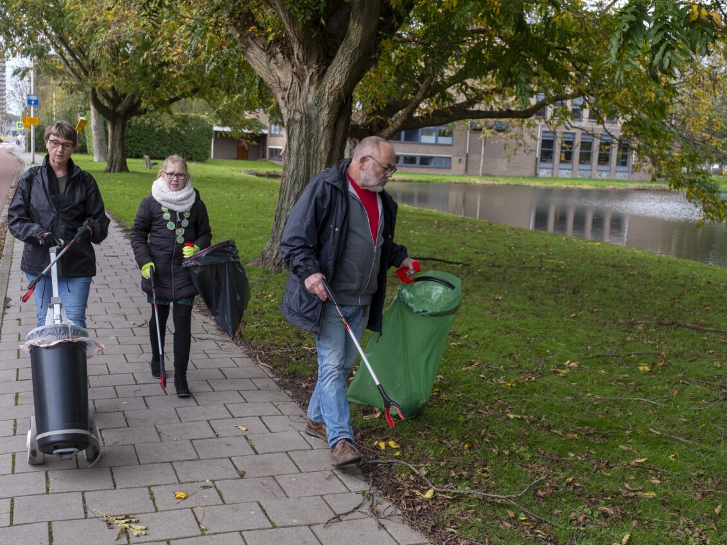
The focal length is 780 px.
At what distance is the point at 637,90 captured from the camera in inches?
422

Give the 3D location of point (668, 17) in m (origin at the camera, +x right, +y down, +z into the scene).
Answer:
(2.07, -1.73, 5.35)

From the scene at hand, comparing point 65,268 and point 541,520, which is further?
point 65,268

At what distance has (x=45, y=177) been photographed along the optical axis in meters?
4.68

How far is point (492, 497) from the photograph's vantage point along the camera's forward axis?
4.04 meters

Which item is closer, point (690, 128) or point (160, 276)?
point (160, 276)

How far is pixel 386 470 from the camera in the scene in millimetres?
4372

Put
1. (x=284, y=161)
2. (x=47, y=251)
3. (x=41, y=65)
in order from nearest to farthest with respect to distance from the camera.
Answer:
(x=47, y=251) → (x=284, y=161) → (x=41, y=65)

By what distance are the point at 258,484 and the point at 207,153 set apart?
5473cm

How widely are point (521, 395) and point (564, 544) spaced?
7.13 ft

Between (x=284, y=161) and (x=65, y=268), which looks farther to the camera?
(x=284, y=161)

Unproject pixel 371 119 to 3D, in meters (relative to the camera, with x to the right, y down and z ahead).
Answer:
(0.15, -2.87, 14.70)

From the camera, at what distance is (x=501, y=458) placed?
458 centimetres

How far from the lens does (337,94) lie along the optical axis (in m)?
9.31

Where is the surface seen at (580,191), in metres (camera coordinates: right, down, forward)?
(13.46, -5.03, 48.90)

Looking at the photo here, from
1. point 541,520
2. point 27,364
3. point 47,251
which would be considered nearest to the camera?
point 541,520

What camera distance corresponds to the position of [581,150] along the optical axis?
66.3 m

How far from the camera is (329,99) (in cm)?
937

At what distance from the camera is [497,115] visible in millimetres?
15105

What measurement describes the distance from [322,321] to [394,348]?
0.65 metres

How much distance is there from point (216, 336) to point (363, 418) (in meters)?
2.54

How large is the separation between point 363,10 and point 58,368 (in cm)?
610

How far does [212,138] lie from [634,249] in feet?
141
